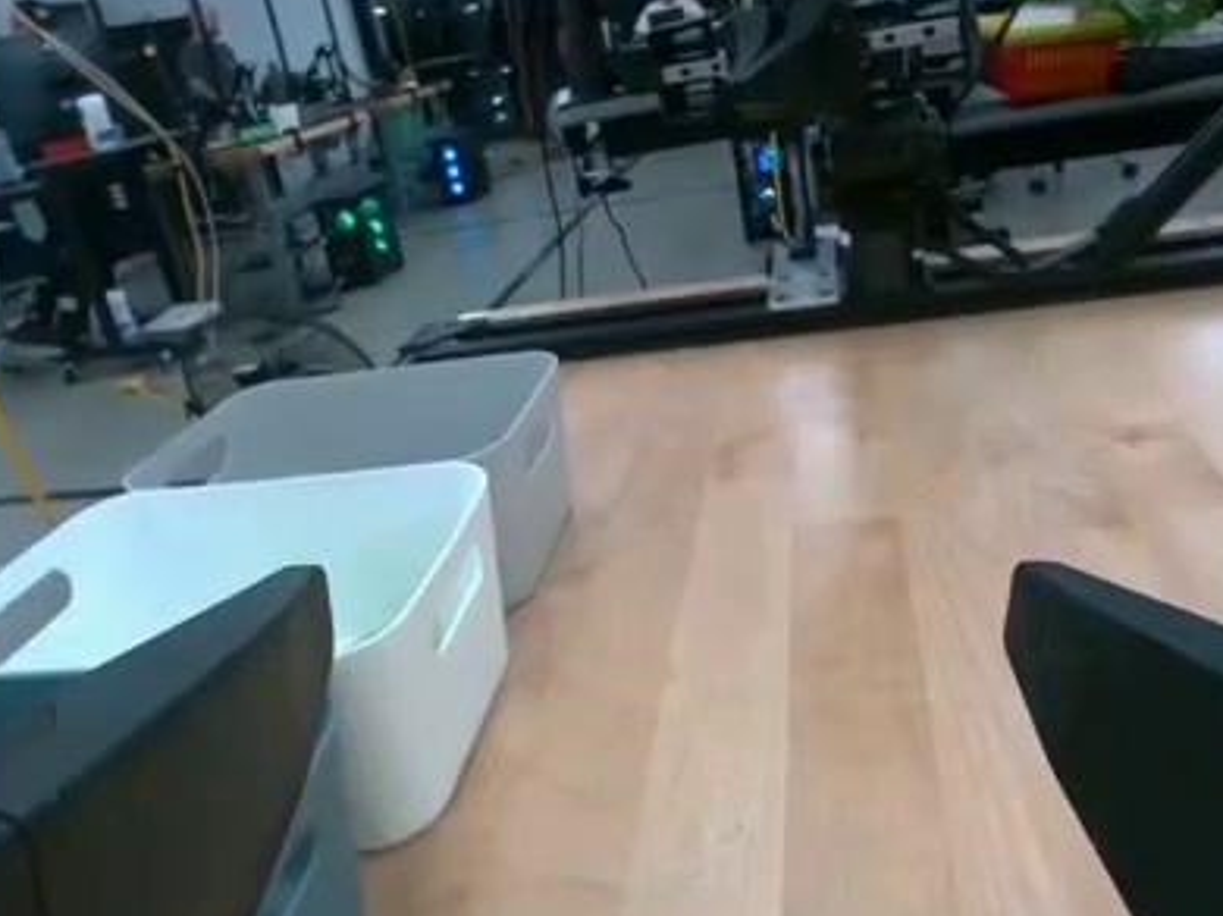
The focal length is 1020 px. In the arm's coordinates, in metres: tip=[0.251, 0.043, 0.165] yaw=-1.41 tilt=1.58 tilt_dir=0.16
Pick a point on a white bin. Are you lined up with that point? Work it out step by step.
White bin: at (158, 553)
Spot straight below the gripper: below the picture
Gap right in the picture: about -0.221 m
Gap up in the picture: about 0.313 m
Picture right, in the arm's axes = (cos(yaw), sin(yaw)) = (cos(-1.41), sin(-1.41)) = (0.160, -0.987)
Picture up, in the arm's axes = (-sin(yaw), cos(yaw)) = (0.987, 0.160)
Move = gap right * picture right + gap up * picture up = -0.221 * (0.160, -0.987) + 0.313 * (0.987, 0.160) = (0.274, 0.268) m
Target = tip + move = (0.251, 0.043) + (0.274, 0.268) = (0.525, 0.311) m
Distance to move = sqrt(0.274^2 + 0.268^2) = 0.383 m
Lined up (within 0.02 m)? 0.383 >= 0.02, so no
